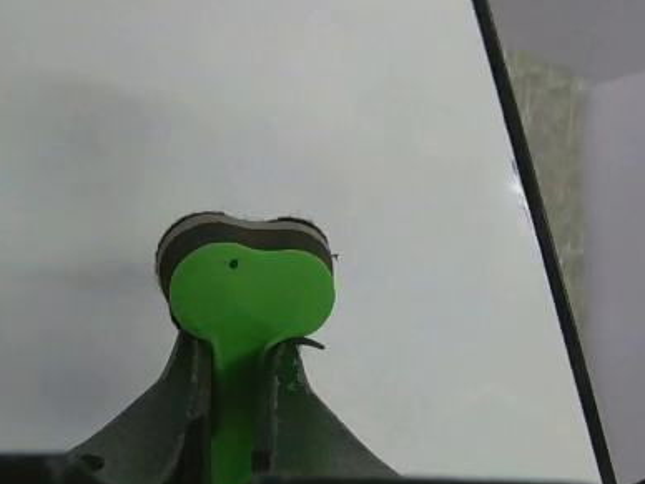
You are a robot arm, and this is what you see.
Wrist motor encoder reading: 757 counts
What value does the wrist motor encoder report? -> 757 counts
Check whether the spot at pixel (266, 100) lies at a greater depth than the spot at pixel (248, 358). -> yes
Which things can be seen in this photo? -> A green eraser-like object with a dark pad, dark gripper fingers, a large white board-like surface with a black edge, and a mottled tan patch beside a pale plain surface at the right.
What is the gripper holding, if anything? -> It is holding a bright green object with a dark and grey layered pad, which looks like a board eraser.
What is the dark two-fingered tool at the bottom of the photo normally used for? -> Grasping and holding objects
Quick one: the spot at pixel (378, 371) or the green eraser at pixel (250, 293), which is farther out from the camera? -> the spot at pixel (378, 371)
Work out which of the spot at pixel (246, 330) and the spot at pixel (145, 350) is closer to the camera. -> the spot at pixel (246, 330)
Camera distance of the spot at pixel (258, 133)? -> 26.6 cm
